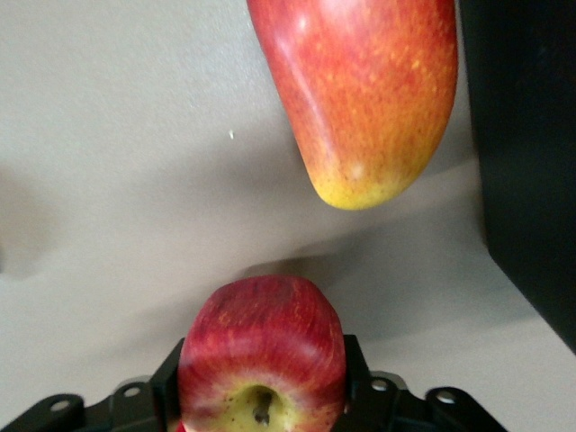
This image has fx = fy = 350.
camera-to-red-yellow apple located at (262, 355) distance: 4.8 inches
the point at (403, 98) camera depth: 4.1 inches
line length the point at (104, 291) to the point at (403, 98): 7.0 inches
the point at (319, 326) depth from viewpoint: 5.2 inches
